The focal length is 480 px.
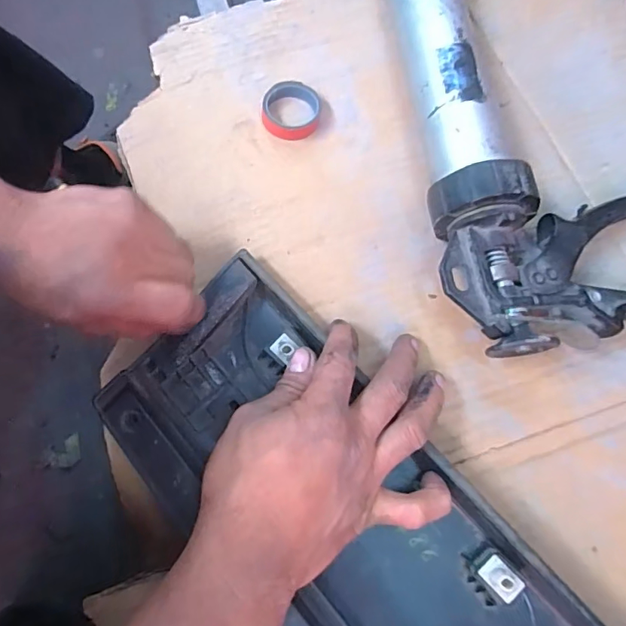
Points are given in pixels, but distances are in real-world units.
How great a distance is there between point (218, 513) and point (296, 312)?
13.6cm

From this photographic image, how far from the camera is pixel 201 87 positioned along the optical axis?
383mm

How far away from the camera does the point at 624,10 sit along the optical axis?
46.1cm

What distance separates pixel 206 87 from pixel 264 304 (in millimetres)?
199

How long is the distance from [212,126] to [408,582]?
13.47 inches

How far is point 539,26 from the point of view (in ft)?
1.443

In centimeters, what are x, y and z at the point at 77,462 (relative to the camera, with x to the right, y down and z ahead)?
(-31.3, 19.7, 59.5)

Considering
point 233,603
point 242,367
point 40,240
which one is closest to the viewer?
point 233,603

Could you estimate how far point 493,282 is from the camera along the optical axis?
319 millimetres

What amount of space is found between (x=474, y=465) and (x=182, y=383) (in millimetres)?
190

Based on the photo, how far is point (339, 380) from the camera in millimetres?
271

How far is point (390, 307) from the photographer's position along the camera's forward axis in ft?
1.131

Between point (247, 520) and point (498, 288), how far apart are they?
20.5 cm

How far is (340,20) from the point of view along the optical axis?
16.36 inches

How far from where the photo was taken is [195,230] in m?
0.351

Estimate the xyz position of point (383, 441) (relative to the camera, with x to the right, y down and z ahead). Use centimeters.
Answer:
(3.5, 7.0, 27.5)

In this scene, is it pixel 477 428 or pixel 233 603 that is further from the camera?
pixel 477 428

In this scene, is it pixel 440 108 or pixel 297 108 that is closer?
pixel 440 108

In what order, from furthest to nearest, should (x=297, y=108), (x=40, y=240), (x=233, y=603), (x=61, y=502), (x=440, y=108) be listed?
(x=61, y=502) > (x=297, y=108) > (x=440, y=108) > (x=40, y=240) > (x=233, y=603)

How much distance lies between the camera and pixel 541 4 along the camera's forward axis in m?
0.447

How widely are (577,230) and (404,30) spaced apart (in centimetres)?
19.7

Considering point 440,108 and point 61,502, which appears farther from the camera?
point 61,502

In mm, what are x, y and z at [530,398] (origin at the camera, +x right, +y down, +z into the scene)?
(136, 54, 338)
